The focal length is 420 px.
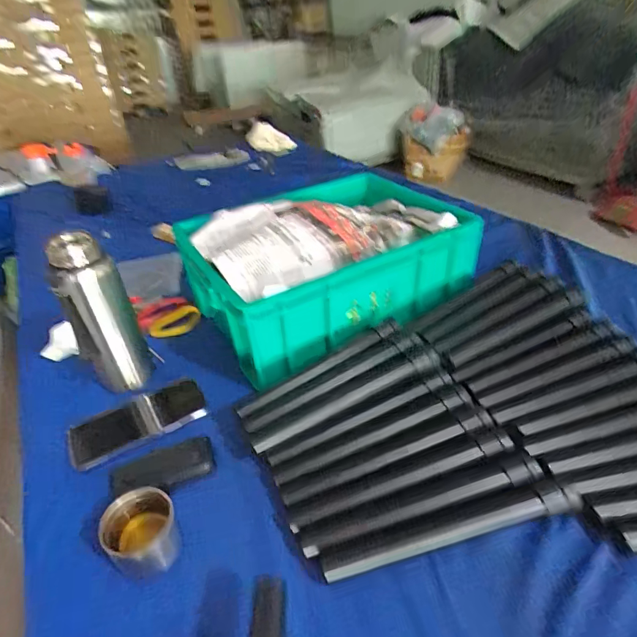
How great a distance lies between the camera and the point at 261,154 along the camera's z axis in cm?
151.0

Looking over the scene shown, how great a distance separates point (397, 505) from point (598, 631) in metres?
0.175

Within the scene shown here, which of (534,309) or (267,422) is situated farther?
(534,309)

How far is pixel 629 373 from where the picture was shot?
52.0cm

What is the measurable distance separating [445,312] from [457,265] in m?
0.099

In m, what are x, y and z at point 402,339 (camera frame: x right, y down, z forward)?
(0.110, 0.028, 0.550)

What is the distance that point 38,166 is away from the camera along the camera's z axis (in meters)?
1.520

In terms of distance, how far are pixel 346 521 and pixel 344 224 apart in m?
0.407

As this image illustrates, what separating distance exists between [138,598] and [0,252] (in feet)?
3.757

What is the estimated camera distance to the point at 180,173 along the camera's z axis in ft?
4.572

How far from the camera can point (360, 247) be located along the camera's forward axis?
61.4 cm

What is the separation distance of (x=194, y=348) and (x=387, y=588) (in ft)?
1.394

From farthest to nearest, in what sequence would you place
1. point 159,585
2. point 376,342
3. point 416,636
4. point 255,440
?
1. point 376,342
2. point 255,440
3. point 159,585
4. point 416,636

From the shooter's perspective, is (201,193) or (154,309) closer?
(154,309)

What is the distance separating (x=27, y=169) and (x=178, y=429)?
1.413m

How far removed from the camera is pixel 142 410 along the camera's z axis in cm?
55.1

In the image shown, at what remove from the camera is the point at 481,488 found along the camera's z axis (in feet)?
1.358

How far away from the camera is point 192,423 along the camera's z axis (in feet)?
1.732

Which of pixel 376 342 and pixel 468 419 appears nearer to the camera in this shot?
pixel 468 419

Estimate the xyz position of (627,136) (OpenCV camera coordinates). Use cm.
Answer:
(167.6, -98.5, 227.4)

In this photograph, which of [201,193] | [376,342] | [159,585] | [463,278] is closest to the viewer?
[159,585]

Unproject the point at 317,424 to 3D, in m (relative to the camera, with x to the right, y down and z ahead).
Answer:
(-0.001, 0.120, 0.473)

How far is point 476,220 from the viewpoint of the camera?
0.622 meters
